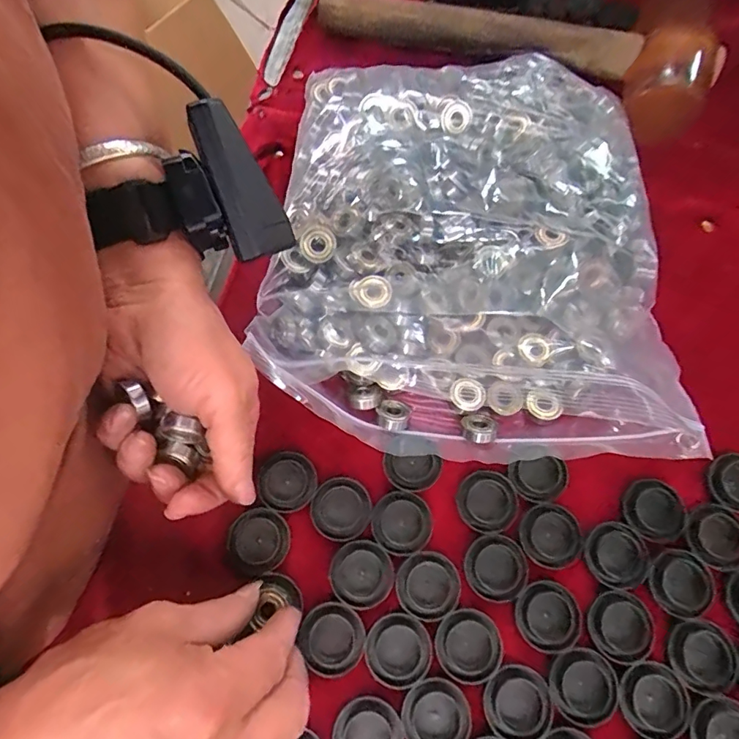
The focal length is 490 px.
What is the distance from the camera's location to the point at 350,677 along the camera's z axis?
0.242 m

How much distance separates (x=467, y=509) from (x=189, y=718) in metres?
0.159

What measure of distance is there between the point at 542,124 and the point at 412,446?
21.3 centimetres

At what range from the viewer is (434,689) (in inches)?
9.40

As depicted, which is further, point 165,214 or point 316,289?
point 316,289

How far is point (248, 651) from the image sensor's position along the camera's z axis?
0.630 feet

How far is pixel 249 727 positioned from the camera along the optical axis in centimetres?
18.2

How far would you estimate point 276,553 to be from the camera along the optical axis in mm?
267

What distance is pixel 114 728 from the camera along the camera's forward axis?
0.524 feet

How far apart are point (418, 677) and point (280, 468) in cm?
12.6

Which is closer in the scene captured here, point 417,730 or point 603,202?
point 417,730

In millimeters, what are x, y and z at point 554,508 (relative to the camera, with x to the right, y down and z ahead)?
(101, 76, 266)

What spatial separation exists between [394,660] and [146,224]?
0.787ft

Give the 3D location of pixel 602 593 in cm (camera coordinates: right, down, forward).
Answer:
(12.1, 11.6, 25.3)

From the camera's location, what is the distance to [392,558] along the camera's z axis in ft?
0.851

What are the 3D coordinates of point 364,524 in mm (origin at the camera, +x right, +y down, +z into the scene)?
(-3, 85, 267)

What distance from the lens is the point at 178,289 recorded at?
0.710 ft

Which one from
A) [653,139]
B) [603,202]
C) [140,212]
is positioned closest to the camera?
[140,212]

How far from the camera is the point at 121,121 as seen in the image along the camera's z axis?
0.717ft

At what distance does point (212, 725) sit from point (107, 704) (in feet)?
0.116

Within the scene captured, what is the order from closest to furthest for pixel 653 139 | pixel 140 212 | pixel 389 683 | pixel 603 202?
pixel 140 212, pixel 389 683, pixel 603 202, pixel 653 139

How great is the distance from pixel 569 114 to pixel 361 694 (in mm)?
353

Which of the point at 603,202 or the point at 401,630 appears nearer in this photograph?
the point at 401,630
